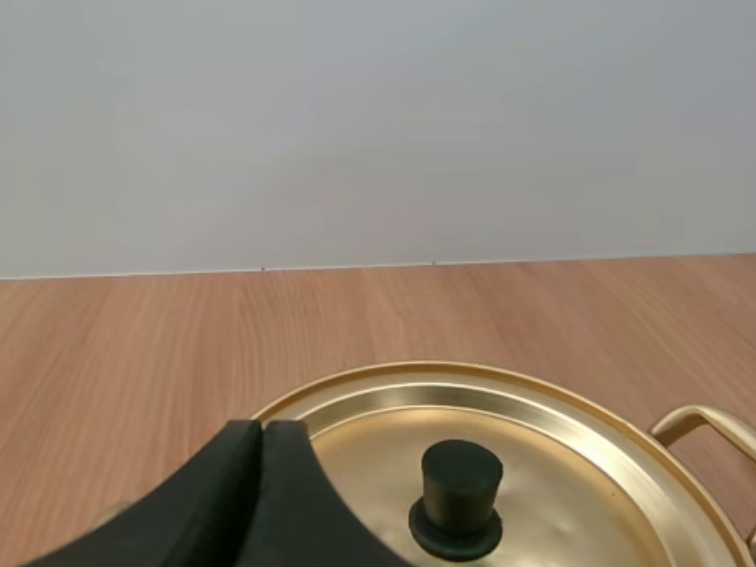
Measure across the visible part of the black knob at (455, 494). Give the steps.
Physical span ≈ 3.3 cm
Opposite edges: (455, 440), (455, 561)
Span in pixels = 561 − 440 = 121 px
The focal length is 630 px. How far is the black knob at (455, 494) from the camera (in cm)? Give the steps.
Depth = focal length × physical span ÷ span in pixels = 630 × 3.3 ÷ 121 = 17.2 cm
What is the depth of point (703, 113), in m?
0.465
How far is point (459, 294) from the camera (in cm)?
47.0
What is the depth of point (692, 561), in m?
0.185
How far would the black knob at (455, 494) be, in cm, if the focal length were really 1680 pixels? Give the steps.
Depth = focal length × physical span ÷ span in pixels = 1680 × 3.3 ÷ 121 = 45.8 cm
